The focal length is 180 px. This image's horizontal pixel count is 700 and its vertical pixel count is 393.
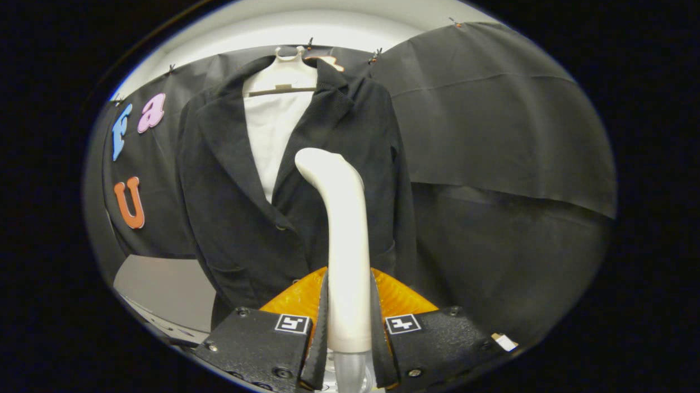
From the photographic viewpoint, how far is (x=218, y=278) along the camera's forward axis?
0.708 feet

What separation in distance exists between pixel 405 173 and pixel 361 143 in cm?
11.5

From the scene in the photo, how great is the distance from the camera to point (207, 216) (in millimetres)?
205

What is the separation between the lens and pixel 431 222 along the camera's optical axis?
594mm

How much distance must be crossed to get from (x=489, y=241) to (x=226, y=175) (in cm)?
62.8

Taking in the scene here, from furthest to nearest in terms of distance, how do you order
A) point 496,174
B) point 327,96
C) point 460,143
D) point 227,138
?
1. point 460,143
2. point 496,174
3. point 327,96
4. point 227,138

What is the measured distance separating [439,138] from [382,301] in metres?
0.55

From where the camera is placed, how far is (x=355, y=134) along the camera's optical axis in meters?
0.27

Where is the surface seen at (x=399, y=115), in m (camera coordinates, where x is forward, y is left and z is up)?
(0.633, -0.194, 0.372)

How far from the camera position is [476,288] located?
42.3cm

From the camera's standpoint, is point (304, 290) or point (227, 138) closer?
point (304, 290)

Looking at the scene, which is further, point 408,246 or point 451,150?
point 451,150

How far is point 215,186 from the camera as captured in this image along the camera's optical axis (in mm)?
206

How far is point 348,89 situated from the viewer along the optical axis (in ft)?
0.84

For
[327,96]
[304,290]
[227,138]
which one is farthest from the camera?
[327,96]

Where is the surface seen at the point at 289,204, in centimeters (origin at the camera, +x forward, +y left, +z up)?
(25.1, 8.7, -1.4)

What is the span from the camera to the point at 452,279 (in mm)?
527

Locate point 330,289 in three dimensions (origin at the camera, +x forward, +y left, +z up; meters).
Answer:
(0.104, 0.014, -0.071)

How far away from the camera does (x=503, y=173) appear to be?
1.043 feet

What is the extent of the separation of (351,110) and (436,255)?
0.62 meters

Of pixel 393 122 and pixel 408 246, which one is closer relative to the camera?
pixel 393 122

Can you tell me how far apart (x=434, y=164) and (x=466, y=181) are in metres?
0.13

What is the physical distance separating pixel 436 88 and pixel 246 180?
619mm
